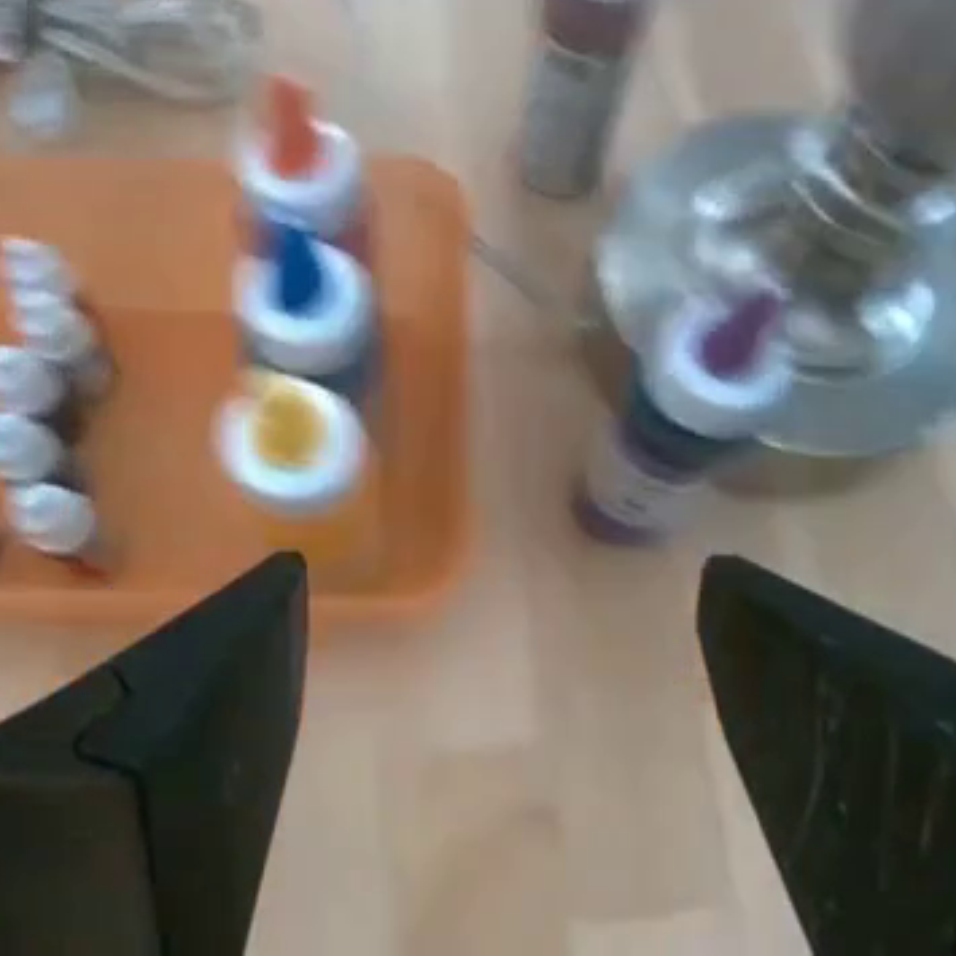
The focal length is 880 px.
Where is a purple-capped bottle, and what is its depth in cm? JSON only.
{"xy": [717, 372], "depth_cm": 18.7}
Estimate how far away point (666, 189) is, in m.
0.28
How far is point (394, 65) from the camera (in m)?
0.34
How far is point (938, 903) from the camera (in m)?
0.07
